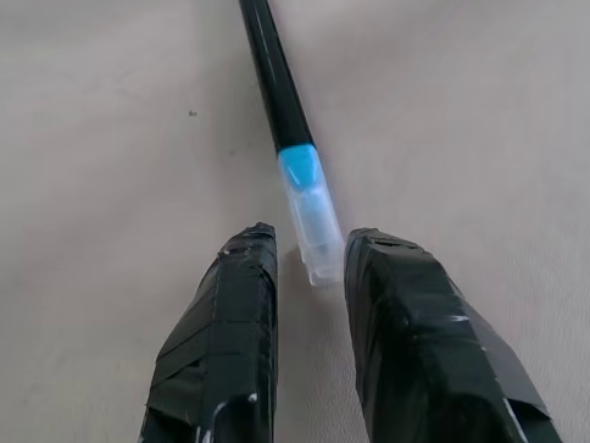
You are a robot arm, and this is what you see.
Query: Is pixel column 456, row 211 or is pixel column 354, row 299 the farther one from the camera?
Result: pixel column 456, row 211
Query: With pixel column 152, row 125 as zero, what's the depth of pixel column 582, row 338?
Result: -32mm
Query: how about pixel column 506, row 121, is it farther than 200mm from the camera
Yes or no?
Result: no
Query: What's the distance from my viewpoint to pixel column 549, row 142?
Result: 121mm
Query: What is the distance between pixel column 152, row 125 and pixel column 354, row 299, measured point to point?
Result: 76mm
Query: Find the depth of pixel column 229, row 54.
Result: 141mm
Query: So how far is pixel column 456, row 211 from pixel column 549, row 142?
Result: 32mm
